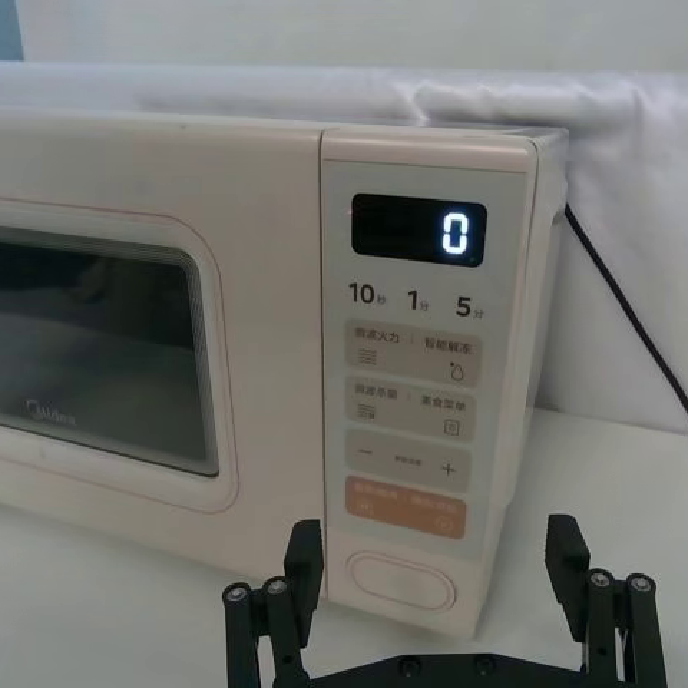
Please tell me the depth of the wide cream pill-shaped button as seen from the camera. Reply in plain English. -> Close to 28.4 cm.
Check the length of the wide cream pill-shaped button. Reply in plain English. -> Roughly 5.6 cm at its longest.
